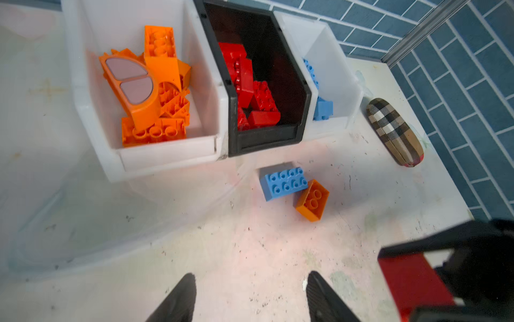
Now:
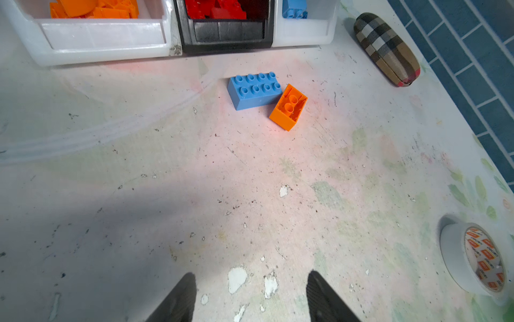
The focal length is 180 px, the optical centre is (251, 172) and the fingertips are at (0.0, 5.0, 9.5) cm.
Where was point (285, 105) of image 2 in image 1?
[310, 201]
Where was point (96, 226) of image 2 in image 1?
out of view
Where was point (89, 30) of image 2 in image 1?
[156, 152]
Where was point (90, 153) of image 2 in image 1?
[143, 256]
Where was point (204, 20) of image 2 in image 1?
[249, 131]
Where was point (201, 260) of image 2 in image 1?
out of view
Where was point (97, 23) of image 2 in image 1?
[164, 146]
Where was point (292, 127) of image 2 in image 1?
[315, 220]
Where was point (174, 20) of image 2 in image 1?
[226, 137]
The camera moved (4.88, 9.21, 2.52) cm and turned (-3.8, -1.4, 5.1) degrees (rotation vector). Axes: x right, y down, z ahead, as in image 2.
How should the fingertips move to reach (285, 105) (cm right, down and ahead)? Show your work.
Same point in image 1: (310, 201)
Lens distortion: small, but non-square pixels can throw off triangulation
Depth ≈ 22.8 cm
Right of the camera ≈ 4.3 cm
Down from the camera ≈ -7.8 cm
Offset = (right, down, depth) - fingertips = (4.3, -7.8, 22.8) - (0.0, 5.0, 9.5) = (4.3, -12.8, 13.3) cm
Between the fingers? no
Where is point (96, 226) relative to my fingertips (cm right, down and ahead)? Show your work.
Same point in image 1: out of view, so can't triangulate
Depth ≈ 14.8 cm
Right of the camera ≈ -12.7 cm
Down from the camera ≈ 4.1 cm
Offset = (right, down, depth) - fingertips = (-12.7, 4.1, 14.8) - (0.0, 5.0, 9.5) = (-12.7, -0.9, 5.3) cm
Between the fingers? no
